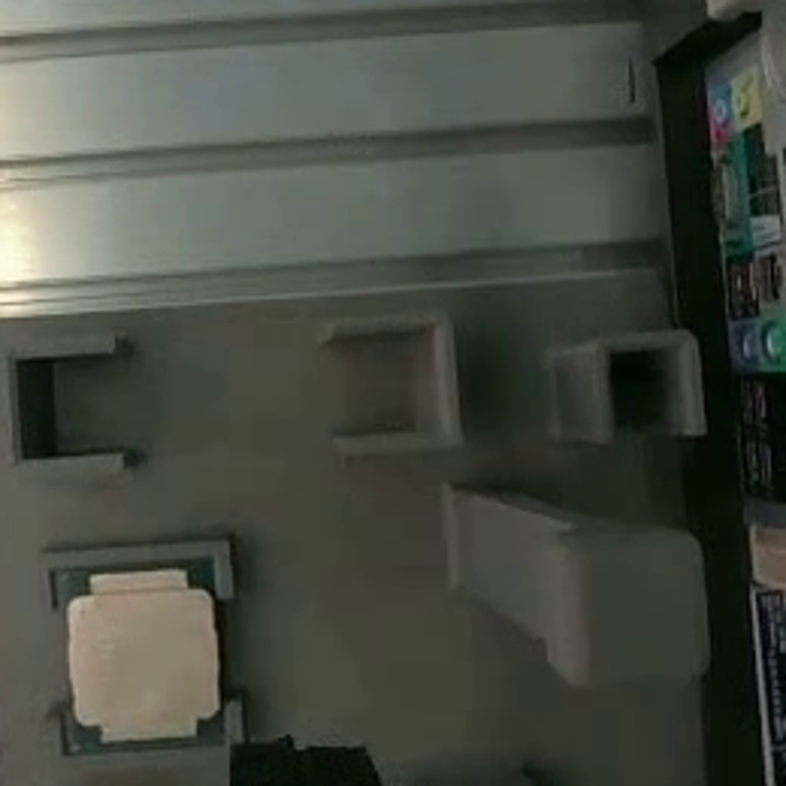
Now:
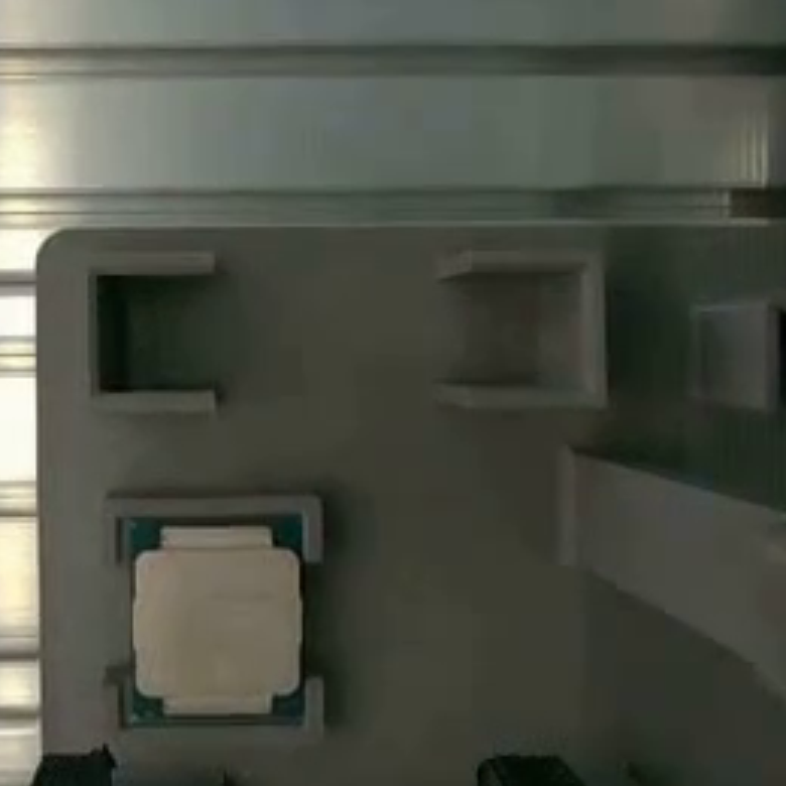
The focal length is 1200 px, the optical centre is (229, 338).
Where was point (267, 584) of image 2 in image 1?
[185, 621]
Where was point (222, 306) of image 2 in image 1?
[134, 378]
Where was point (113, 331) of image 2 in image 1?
[39, 405]
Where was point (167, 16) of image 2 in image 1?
[74, 129]
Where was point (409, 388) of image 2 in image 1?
[304, 440]
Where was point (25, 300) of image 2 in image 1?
out of view
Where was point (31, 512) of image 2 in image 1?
out of view
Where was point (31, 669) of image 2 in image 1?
out of view
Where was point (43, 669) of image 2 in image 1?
out of view
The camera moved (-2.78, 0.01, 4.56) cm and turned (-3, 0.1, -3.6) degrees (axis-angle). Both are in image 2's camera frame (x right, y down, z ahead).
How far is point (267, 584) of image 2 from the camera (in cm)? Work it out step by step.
Match in image 1: (185, 621)
Lens distortion: small
Corrected for the turn = (185, 621) rotated by (3, -0.1, 3.6) degrees = (168, 552)
Disparity in x = 168 - 267 = -99 px
Pixels from centre = 168 - 229 = -61 px
Depth = (focal length * move right - pixels from centre * move ahead) / disparity = (1200 * (-2.78) - (-61) * 4.56) / (-99) = (-3336 - (-278.16)) / (-99) = -3057.84 / (-99) = 30.9 cm
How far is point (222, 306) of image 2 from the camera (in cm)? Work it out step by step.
Match in image 1: (134, 378)
Lens distortion: small
Corrected for the turn = (134, 378) rotated by (3, -0.1, 3.6) degrees = (132, 309)
Disparity in x = 132 - 222 = -90 px
Pixels from centre = 132 - 229 = -97 px
Depth = (focal length * move right - pixels from centre * move ahead) / disparity = (1200 * (-2.78) - (-97) * 4.56) / (-90) = (-3336 - (-442.32)) / (-90) = -2893.68 / (-90) = 32.2 cm
